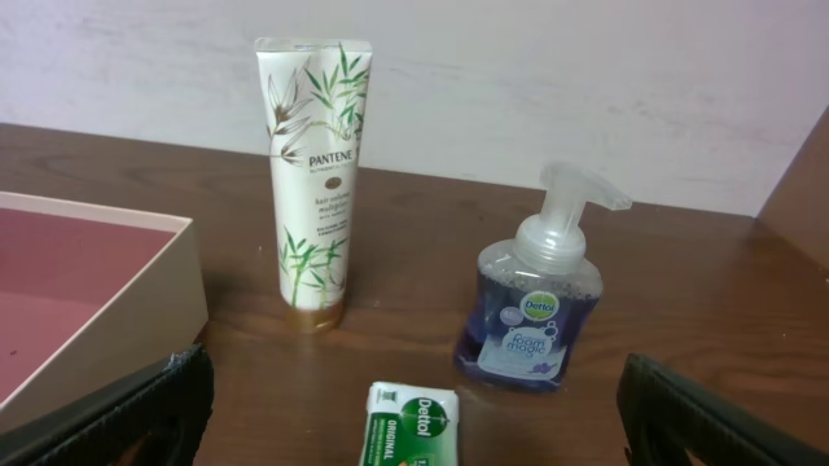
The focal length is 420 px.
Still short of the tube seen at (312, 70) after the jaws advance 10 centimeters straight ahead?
Yep
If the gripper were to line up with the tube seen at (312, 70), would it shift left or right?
left
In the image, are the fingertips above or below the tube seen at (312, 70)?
Below
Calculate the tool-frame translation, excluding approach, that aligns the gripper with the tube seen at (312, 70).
Left: 5.7 centimeters; up: 5.5 centimeters
